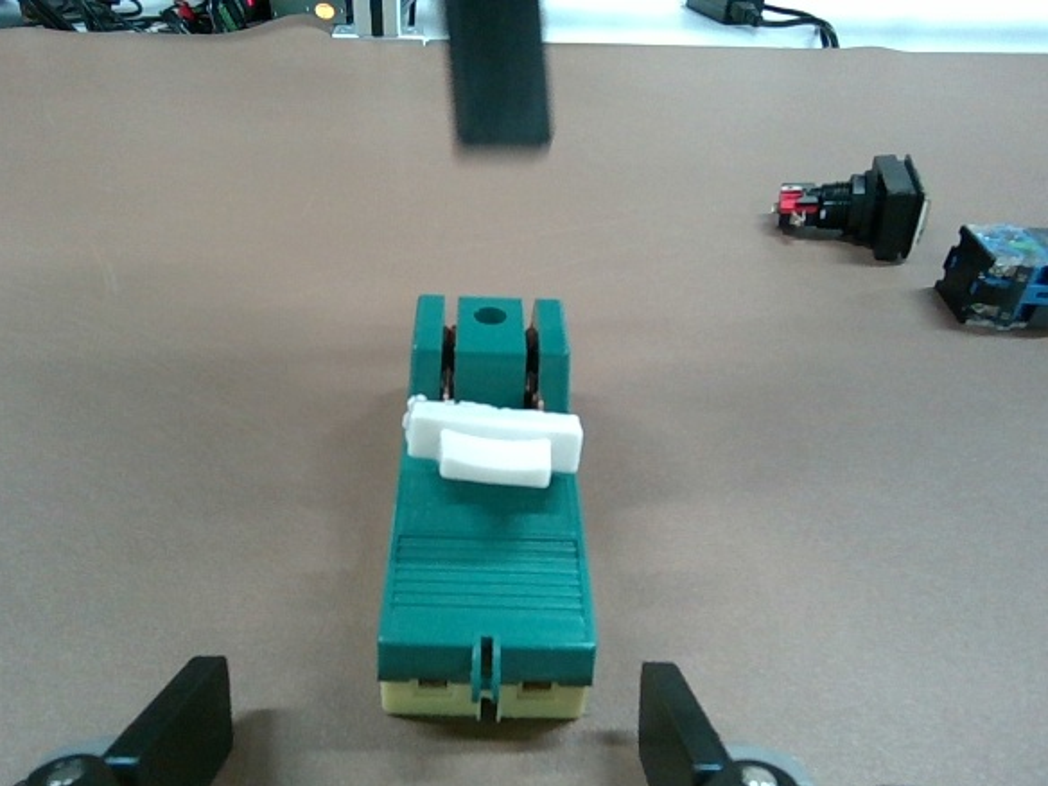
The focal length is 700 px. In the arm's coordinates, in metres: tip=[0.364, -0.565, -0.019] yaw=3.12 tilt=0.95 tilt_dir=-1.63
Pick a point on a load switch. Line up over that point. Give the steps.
Load switch: at (489, 539)
Where the gripper would land: (435, 701)
Offset right in the image ≈ 0.012 m
Offset up in the image ≈ 0.017 m
Image right, in the arm's axes = (cos(yaw), sin(yaw)) = (cos(3.12), sin(3.12)) = (-1.000, 0.022)
Image up, in the arm's axes = (-sin(yaw), cos(yaw)) = (-0.022, -1.000)
Move = offset right · image right + offset up · image up = 0.012 · (-1.000, 0.022) + 0.017 · (-0.022, -1.000) = (-0.012, -0.017) m
Target = tip + move = (0.364, -0.565) + (-0.012, -0.017) = (0.352, -0.582) m
Distance to move = √((-0.012)² + (-0.017)²) = 0.021 m
Already lined up (within 0.02 m)? 0.021 ≥ 0.02, so no
